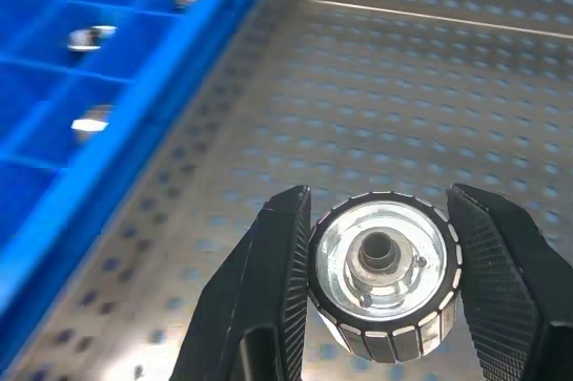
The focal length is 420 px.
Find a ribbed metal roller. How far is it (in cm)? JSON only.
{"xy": [384, 251], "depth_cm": 8.6}
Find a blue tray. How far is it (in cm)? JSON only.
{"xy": [61, 185], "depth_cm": 18.5}
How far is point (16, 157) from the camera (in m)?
0.206
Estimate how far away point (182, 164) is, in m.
0.234
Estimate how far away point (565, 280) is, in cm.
6.2
